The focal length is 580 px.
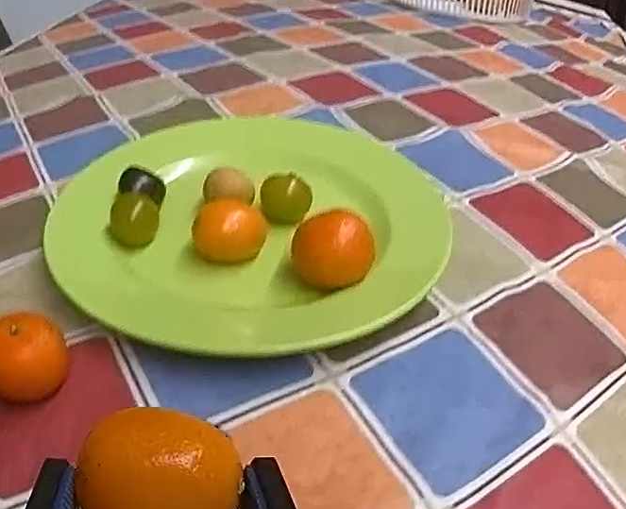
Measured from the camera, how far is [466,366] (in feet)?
0.838

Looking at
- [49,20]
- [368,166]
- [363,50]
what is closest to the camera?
[368,166]

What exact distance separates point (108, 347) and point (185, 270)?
6.0 cm

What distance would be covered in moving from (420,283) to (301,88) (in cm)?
29.1

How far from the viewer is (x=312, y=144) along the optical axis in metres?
0.381

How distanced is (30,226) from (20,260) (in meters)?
0.035

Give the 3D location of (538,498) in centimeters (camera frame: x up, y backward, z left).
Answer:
(-9.0, -20.4, -9.4)

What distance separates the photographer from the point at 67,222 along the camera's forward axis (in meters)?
0.297

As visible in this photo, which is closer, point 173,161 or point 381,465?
point 381,465

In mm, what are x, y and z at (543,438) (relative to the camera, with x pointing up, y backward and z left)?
(-73, -226, -102)

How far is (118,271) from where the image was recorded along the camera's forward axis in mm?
275

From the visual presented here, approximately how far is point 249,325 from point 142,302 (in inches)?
2.00

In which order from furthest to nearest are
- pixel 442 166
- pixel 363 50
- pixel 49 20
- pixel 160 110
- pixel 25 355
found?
pixel 49 20 > pixel 363 50 > pixel 160 110 > pixel 442 166 > pixel 25 355

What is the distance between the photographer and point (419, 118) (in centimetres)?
46.7

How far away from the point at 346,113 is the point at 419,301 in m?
0.242

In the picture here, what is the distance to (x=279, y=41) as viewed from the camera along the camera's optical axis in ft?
2.043

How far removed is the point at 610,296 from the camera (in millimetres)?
304

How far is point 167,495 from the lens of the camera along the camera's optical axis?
102mm

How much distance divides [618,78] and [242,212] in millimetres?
587

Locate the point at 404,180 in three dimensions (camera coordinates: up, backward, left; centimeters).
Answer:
(4.4, -34.5, -5.6)

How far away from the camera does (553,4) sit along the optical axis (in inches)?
37.95

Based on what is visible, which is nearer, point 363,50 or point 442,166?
point 442,166

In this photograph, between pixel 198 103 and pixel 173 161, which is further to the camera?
pixel 198 103
